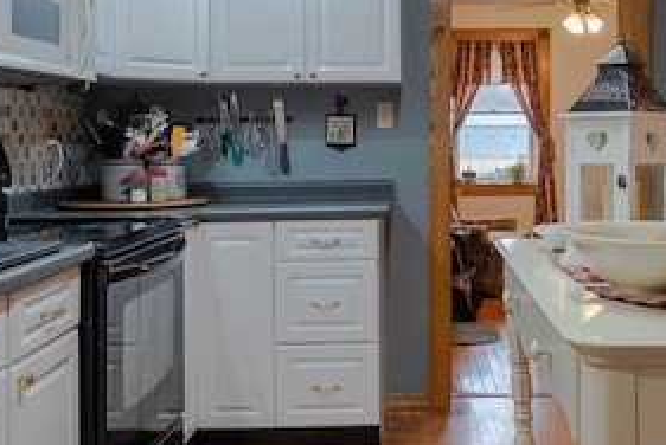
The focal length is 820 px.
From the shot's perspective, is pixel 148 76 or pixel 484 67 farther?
pixel 484 67

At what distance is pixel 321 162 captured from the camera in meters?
3.59

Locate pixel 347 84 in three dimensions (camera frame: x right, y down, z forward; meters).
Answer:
(0.06, -0.58, 3.41)

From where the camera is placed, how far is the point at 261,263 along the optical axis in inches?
123

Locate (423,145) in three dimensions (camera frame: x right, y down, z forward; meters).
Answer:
(0.39, -0.34, 3.53)

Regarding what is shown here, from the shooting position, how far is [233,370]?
3.18m

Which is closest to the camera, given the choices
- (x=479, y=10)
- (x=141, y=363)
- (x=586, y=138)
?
(x=586, y=138)

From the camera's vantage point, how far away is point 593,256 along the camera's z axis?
1.43 metres

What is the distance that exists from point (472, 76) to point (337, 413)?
4375mm

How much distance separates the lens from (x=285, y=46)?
3.31 meters

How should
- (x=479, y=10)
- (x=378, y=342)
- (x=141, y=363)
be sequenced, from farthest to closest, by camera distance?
(x=479, y=10) → (x=378, y=342) → (x=141, y=363)

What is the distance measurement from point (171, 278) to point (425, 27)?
154cm

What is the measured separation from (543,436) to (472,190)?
12.6 ft

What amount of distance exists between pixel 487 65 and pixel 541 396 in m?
3.91

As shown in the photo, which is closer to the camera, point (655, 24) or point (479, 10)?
point (655, 24)

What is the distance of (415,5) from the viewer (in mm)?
3488

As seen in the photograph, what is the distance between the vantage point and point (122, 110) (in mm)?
3581

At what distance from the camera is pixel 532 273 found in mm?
1716

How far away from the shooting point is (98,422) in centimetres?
221

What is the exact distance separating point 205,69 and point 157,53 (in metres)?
0.19

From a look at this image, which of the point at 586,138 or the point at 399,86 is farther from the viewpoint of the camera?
the point at 399,86

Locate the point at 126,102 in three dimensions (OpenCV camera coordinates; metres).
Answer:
(-0.85, -0.51, 3.60)

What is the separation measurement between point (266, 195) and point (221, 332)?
2.26 feet
